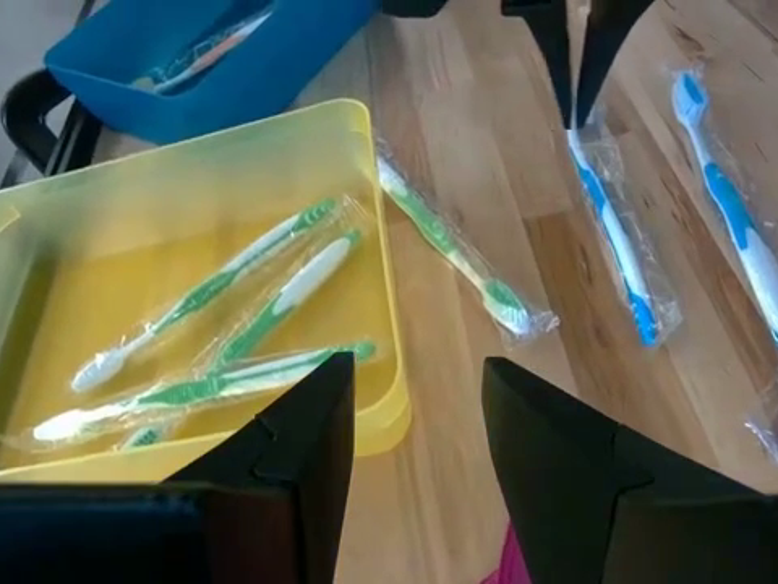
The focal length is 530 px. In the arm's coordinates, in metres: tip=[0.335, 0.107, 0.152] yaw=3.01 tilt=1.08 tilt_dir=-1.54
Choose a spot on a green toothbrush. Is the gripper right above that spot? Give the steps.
Green toothbrush: pixel (508, 309)
Spot straight below the gripper: (497, 553)
Error right in the picture ≈ 0.024 m
Error up in the picture ≈ 0.102 m
Picture right, in the arm's axes = (cos(yaw), sin(yaw)) = (cos(3.01), sin(3.01)) = (-0.991, 0.131)
Picture up, in the arm's axes = (-sin(yaw), cos(yaw)) = (-0.131, -0.991)
Move = error right * picture right + error up * picture up = 0.024 * (-0.991, 0.131) + 0.102 * (-0.131, -0.991) = (-0.037, -0.098) m
Goal = tip + move = (0.335, 0.107) + (-0.037, -0.098) = (0.298, 0.009) m
Distance to move = sqrt((-0.037)^2 + (-0.098)^2) = 0.105 m
Lined up (within 0.02 m)? 0.105 >= 0.02, so no
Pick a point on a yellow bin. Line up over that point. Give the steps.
Yellow bin: pixel (86, 245)
Spot straight below the gripper: (497, 553)
Error right in the picture ≈ -0.243 m
Error up in the picture ≈ 0.204 m
Picture right, in the arm's axes = (cos(yaw), sin(yaw)) = (cos(3.01), sin(3.01)) = (-0.991, 0.131)
Picture up, in the arm's axes = (-sin(yaw), cos(yaw)) = (-0.131, -0.991)
Move = error right * picture right + error up * picture up = -0.243 * (-0.991, 0.131) + 0.204 * (-0.131, -0.991) = (0.214, -0.234) m
Goal = tip + move = (0.335, 0.107) + (0.214, -0.234) = (0.549, -0.127) m
Distance to move = sqrt(0.214^2 + (-0.234)^2) = 0.317 m
Lined up already (within 0.02 m)? 0.317 >= 0.02, so no
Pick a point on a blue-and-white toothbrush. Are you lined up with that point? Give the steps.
Blue-and-white toothbrush: pixel (619, 240)
Spot straight below the gripper: (497, 553)
Error right in the picture ≈ 0.086 m
Error up in the picture ≈ 0.141 m
Picture right, in the arm's axes = (cos(yaw), sin(yaw)) = (cos(3.01), sin(3.01)) = (-0.991, 0.131)
Picture up, in the arm's axes = (-sin(yaw), cos(yaw)) = (-0.131, -0.991)
Move = error right * picture right + error up * picture up = 0.086 * (-0.991, 0.131) + 0.141 * (-0.131, -0.991) = (-0.104, -0.128) m
Goal = tip + move = (0.335, 0.107) + (-0.104, -0.128) = (0.231, -0.021) m
Distance to move = sqrt((-0.104)^2 + (-0.128)^2) = 0.165 m
Lined up (within 0.02 m)? 0.165 >= 0.02, so no
